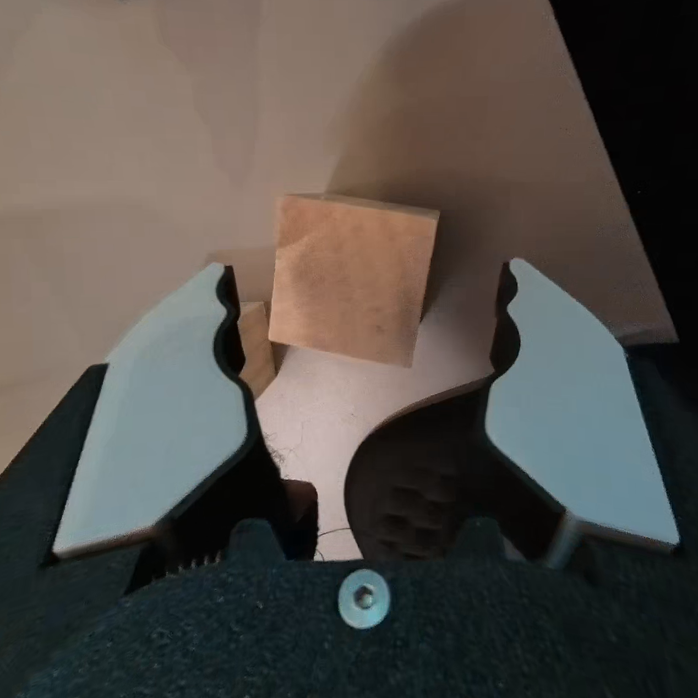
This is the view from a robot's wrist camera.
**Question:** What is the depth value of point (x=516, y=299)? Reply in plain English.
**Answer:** I'd say 10.2 cm.

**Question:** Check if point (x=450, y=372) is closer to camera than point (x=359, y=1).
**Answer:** no

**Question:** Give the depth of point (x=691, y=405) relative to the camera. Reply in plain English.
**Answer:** Looks like 16.5 cm.

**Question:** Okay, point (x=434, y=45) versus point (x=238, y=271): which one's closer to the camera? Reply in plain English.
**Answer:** Pretty sure it's point (x=434, y=45).

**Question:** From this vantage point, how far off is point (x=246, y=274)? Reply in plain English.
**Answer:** About 20.4 cm from the camera.

